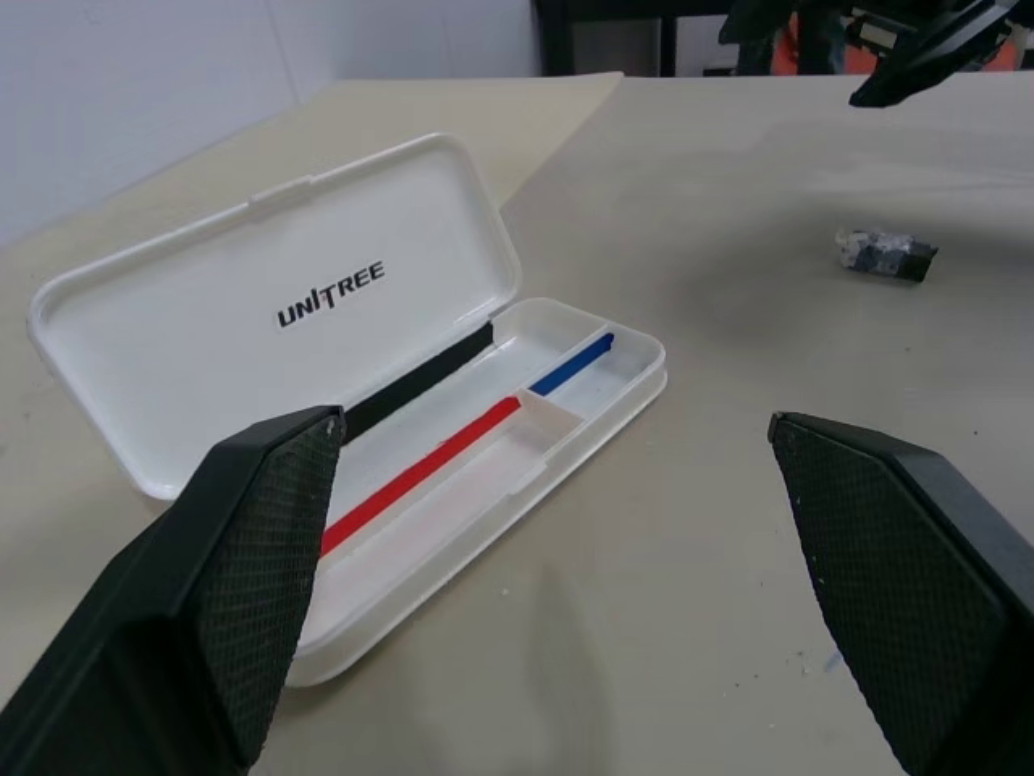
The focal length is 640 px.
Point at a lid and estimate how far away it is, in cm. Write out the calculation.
Position in the image: (296, 299)
Opposite edges: (81, 406), (486, 193)
Apparent size = sqrt((486 - 81)^2 + (406 - 193)^2) = 458 px
Real size ≈ 19.0 cm
Depth = focal length * real size / apparent size = 640 * 19.0 / 458 = 26.6 cm
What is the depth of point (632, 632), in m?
0.202
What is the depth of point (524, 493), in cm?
22.7
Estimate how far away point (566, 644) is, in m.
0.202
